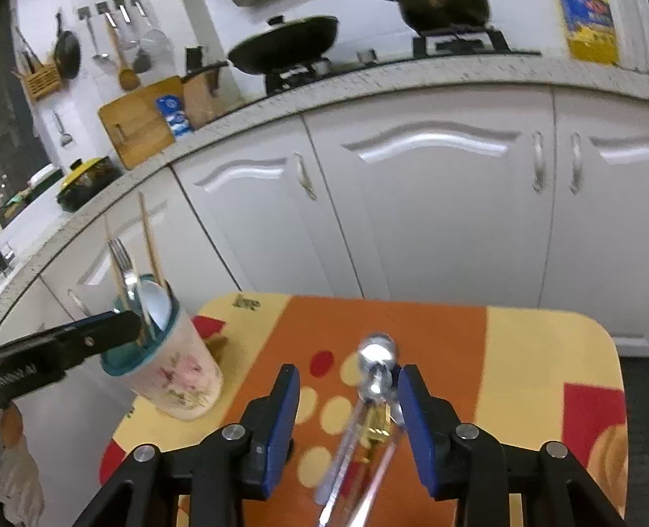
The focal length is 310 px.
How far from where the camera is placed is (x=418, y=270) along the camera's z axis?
67.3 centimetres

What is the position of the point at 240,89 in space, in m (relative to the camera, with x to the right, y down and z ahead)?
(-0.368, -0.760, 1.147)

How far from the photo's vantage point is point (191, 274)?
865 millimetres

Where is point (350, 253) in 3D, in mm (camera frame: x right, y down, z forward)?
(62, -24, 730)

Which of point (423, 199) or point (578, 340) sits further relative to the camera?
point (423, 199)

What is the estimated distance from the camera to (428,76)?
388 mm

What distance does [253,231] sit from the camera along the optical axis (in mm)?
818

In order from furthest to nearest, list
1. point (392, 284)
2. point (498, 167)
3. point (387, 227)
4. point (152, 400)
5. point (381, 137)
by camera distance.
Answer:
point (392, 284)
point (387, 227)
point (381, 137)
point (498, 167)
point (152, 400)

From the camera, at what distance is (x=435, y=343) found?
298 mm

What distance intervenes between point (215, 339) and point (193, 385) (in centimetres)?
12.8

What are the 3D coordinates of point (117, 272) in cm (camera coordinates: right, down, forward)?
(-25.8, 0.4, 31.9)

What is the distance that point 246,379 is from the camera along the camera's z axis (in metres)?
0.343

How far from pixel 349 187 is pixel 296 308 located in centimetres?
30.6

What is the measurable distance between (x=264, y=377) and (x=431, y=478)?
0.303m

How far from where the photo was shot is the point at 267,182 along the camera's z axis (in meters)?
0.687

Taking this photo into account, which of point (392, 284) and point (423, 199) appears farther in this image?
point (392, 284)

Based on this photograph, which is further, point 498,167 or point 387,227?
point 387,227

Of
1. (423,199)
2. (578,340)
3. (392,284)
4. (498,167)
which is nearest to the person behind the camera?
(578,340)

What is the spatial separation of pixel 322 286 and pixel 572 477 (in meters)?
0.812

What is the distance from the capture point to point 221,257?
38.01 inches

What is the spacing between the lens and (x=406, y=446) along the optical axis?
0.222m

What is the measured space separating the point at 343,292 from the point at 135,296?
585mm
